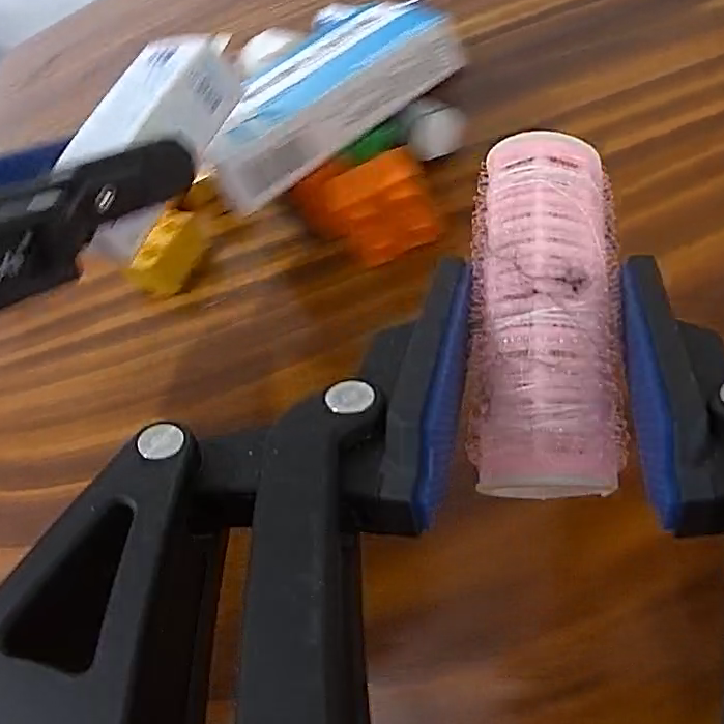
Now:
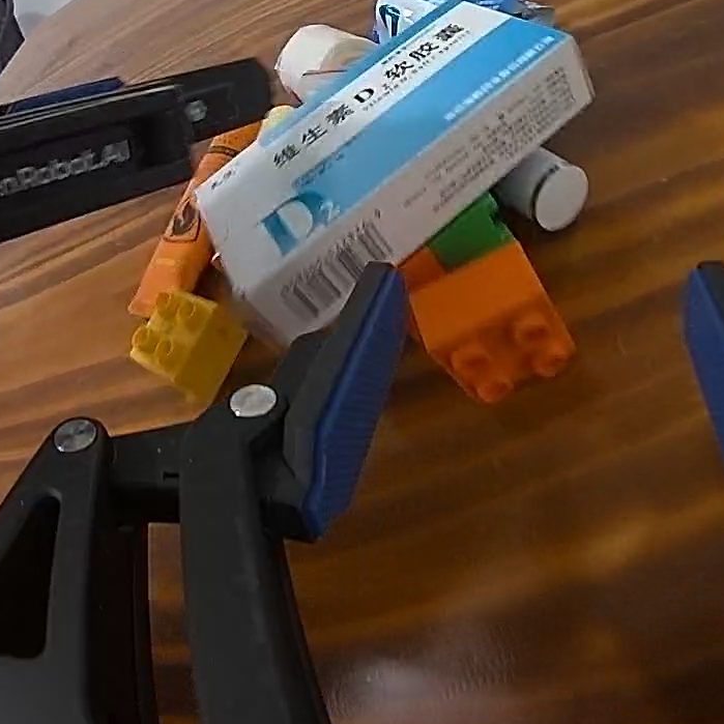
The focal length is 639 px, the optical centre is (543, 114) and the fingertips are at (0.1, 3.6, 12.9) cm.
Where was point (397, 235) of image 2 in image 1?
[321, 140]
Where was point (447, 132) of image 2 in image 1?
[357, 73]
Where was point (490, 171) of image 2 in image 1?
[389, 104]
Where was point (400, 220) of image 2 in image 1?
[323, 128]
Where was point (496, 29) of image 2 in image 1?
[399, 17]
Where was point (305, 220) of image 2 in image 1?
[261, 125]
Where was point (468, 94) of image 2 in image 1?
[374, 53]
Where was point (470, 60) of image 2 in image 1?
[378, 35]
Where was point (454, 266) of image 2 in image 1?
[360, 162]
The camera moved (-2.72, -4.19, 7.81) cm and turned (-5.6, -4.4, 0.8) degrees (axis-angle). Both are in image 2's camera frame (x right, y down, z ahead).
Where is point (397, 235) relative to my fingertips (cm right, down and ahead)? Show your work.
In image 1: (321, 140)
Lens distortion: small
Corrected for the turn = (321, 140) rotated by (5.6, 4.4, -0.8) degrees = (375, 80)
Disparity in y = 80 − 235 = -155 px
Pixels from centre = 80 − 114 = -34 px
Depth = (focal length × move down − pixels from centre × move ahead) / disparity = (639 × (-4.19) − (-34) × 7.81) / (-155) = (-2677.41 − (-265.54)) / (-155) = -2411.87 / (-155) = 15.6 cm
Right of the camera ≈ -3.7 cm
Down from the camera ≈ 3.0 cm
From the fingertips = (right, down, depth) − fingertips = (-3.7, 3.0, 15.6) − (0.1, 3.6, 12.9) = (-3.8, -0.6, 2.7) cm
Is that point where the fingertips would close? no
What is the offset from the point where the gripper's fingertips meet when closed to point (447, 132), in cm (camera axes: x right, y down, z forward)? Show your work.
In image 1: (357, 73)
Lens distortion: small
Corrected for the turn = (357, 73) rotated by (5.6, 4.4, -0.8) degrees = (407, 13)
Disparity in y = 13 − 132 = -119 px
Pixels from centre = 13 − 114 = -101 px
Depth = (focal length × move down − pixels from centre × move ahead) / disparity = (639 × (-4.19) − (-101) × 7.81) / (-119) = (-2677.41 − (-788.81)) / (-119) = -1888.6 / (-119) = 15.9 cm
Right of the camera = (x − centre x) × depth / focal length = (447 − 543) × 15.9 / 639 = -2.4 cm
Down from the camera = (y − centre y) × depth / focal length = (132 − 114) × 15.9 / 639 = 0.4 cm
From the fingertips = (right, down, depth) − fingertips = (-2.4, 0.4, 15.9) − (0.1, 3.6, 12.9) = (-2.5, -3.2, 3.0) cm
Is that point where the fingertips would close? no
